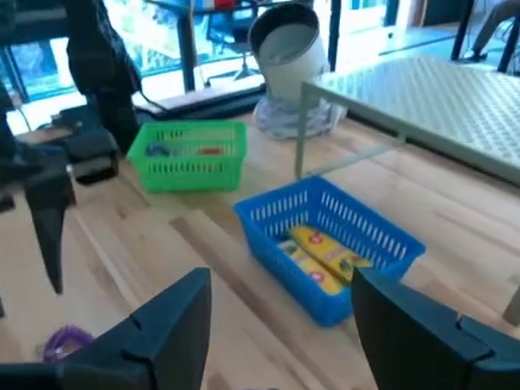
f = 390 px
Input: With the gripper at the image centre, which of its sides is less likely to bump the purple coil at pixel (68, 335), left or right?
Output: right
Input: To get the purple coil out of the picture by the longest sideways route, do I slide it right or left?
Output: right
